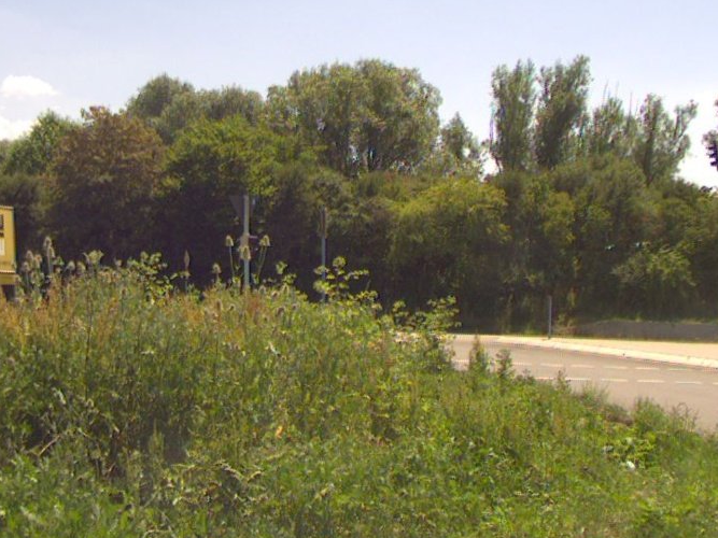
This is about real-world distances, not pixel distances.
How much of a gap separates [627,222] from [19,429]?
163 ft

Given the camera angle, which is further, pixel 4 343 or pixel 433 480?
pixel 433 480

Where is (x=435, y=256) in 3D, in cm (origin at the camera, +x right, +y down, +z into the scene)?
(339, -55, 5285)

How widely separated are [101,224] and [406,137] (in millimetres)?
19670

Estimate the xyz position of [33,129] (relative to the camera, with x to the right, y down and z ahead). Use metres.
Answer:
(-22.18, -9.32, 70.99)

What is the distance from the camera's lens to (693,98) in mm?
63909

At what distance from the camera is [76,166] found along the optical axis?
5341 cm

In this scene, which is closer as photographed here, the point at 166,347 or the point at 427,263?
the point at 166,347

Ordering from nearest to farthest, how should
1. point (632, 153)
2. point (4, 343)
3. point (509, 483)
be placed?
1. point (4, 343)
2. point (509, 483)
3. point (632, 153)

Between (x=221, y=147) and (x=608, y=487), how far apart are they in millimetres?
44734

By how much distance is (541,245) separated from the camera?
55540 millimetres

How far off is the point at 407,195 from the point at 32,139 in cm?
2993

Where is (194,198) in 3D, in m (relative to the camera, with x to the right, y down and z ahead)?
(-8.31, -3.43, 53.58)

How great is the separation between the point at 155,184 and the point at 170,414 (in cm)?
4728

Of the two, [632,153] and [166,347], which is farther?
[632,153]

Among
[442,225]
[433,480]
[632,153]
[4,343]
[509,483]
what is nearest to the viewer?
[4,343]

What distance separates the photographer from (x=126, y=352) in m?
6.71

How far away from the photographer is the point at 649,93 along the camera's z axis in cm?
6396

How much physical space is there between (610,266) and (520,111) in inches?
550

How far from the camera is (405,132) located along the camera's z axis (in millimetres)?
63652

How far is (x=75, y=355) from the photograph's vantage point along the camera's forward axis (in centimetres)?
669

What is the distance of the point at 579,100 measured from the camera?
6234 cm

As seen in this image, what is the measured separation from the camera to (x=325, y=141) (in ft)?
197
